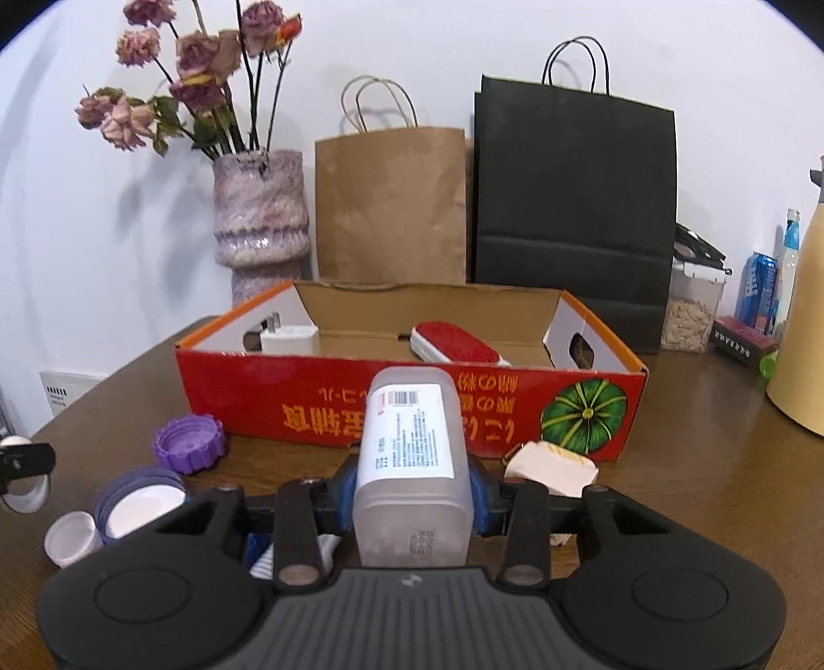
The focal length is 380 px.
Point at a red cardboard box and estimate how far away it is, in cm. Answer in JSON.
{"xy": [582, 405], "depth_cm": 22.2}
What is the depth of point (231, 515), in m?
0.073
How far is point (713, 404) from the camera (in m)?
0.308
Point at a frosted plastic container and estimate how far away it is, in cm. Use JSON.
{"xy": [413, 517], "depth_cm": 10.0}
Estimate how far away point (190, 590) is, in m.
0.046
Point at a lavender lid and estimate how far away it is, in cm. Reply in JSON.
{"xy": [190, 445], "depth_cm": 22.5}
